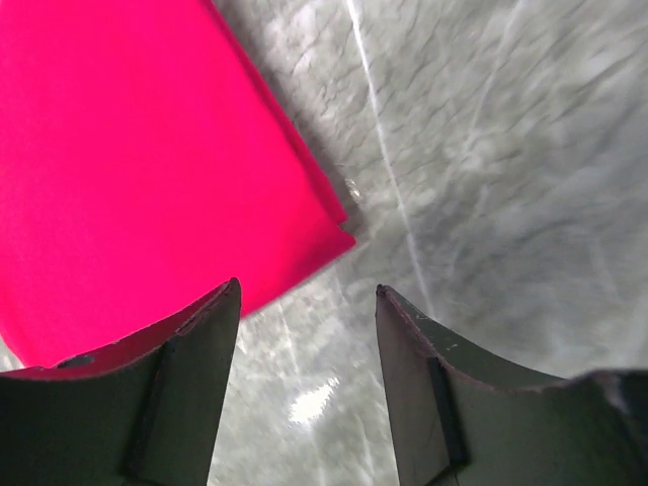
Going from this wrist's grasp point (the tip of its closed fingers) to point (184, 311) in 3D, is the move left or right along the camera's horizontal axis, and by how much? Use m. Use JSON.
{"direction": "left", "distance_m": 0.033}

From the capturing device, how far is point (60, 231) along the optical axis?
22.3 centimetres

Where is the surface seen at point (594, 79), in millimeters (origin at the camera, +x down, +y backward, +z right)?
(-69, -163, 113)

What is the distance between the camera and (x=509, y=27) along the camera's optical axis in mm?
169

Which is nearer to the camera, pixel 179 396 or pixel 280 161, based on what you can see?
pixel 179 396

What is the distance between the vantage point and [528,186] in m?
0.175

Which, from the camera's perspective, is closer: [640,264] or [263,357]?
[640,264]

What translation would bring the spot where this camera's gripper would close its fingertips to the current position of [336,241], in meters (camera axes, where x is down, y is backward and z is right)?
(-0.020, -0.033, 0.012)

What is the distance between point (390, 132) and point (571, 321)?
0.393ft

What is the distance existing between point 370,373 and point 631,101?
16.8 centimetres

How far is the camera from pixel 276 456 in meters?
0.230

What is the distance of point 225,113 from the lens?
0.186m

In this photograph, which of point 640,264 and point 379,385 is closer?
point 640,264

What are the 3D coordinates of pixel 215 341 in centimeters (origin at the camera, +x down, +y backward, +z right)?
(2.8, -11.7, -3.2)

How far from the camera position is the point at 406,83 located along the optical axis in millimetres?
184

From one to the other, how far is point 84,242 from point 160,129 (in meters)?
0.081

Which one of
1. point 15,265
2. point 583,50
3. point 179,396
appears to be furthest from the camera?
point 15,265

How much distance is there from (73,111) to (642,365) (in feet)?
0.986

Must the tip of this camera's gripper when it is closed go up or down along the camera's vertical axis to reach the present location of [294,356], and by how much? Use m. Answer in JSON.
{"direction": "down", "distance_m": 0.044}

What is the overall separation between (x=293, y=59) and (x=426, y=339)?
0.161m

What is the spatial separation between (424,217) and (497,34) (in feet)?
0.279

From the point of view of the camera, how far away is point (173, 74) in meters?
0.188

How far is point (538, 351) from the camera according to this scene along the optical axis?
7.20 inches

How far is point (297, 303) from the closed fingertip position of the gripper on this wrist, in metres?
0.066

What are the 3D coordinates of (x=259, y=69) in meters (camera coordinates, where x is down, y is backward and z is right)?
(-0.090, -0.202, -0.032)

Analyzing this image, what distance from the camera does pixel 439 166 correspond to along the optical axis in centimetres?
18.4

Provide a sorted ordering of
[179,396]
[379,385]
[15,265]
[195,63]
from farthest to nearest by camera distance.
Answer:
[15,265] → [379,385] → [195,63] → [179,396]
